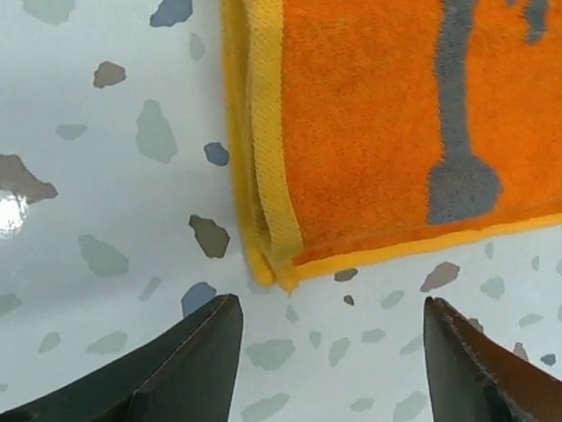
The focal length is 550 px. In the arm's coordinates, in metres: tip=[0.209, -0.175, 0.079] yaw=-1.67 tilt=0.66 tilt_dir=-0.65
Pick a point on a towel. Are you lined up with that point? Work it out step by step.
Towel: at (457, 69)
Going straight down, the gripper lands at: (285, 252)
Error right in the picture ≈ 0.068 m
Error up in the picture ≈ 0.061 m
Picture right, in the arm's axes = (cos(yaw), sin(yaw)) = (cos(-1.67), sin(-1.67)) = (-0.099, -0.995)
Picture up, in the arm's axes = (-sin(yaw), cos(yaw)) = (0.995, -0.099)
Move = error right * picture right + error up * picture up = 0.068 * (-0.099, -0.995) + 0.061 * (0.995, -0.099) = (0.054, -0.074) m
Goal = tip + move = (0.209, -0.175) + (0.054, -0.074) = (0.263, -0.249) m
Distance to move = sqrt(0.054^2 + (-0.074)^2) = 0.092 m
Lined up (within 0.02 m)? 0.092 >= 0.02, so no
